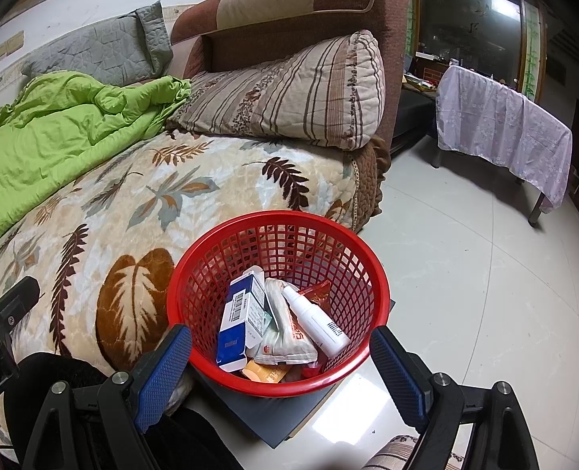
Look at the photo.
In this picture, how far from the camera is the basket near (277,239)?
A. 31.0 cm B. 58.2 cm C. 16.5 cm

A

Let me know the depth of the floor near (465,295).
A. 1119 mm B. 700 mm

B

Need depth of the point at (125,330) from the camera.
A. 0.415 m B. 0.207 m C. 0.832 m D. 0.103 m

B

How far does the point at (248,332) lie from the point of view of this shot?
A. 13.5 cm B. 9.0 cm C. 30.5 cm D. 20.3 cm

D

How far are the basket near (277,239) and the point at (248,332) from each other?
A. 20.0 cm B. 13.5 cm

B

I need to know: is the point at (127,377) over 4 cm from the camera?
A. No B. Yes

B

